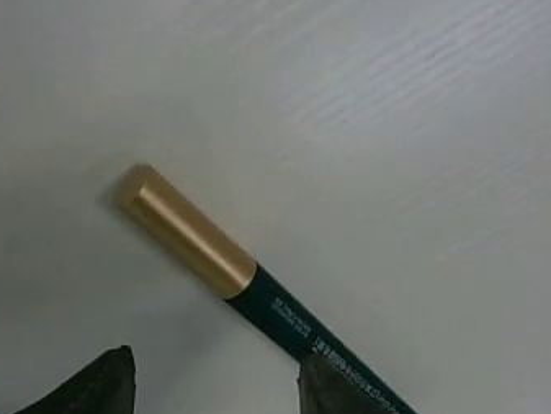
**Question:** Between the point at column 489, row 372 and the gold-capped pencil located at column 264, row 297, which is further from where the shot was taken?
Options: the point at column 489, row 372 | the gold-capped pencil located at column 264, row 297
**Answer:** the point at column 489, row 372

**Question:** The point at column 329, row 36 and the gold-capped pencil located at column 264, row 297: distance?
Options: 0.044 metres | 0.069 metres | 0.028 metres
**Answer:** 0.069 metres

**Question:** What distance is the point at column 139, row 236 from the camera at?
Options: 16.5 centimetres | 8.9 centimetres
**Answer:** 16.5 centimetres

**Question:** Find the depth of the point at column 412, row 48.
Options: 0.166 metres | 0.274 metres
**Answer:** 0.166 metres

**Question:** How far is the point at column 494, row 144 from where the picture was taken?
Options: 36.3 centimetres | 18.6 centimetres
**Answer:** 18.6 centimetres

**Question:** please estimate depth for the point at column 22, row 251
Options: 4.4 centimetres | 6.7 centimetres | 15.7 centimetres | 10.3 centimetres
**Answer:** 15.7 centimetres

